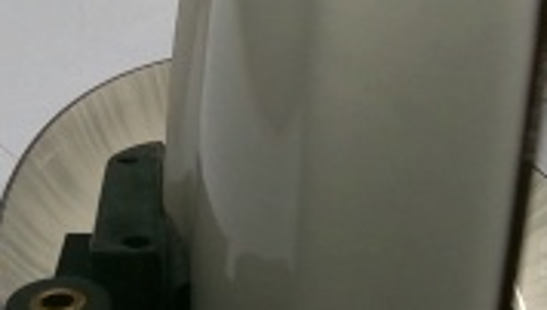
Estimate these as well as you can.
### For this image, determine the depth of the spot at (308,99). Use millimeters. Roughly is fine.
59

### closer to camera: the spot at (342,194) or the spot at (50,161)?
spot at (342,194)

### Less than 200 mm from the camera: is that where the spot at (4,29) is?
no

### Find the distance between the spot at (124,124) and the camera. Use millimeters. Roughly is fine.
219

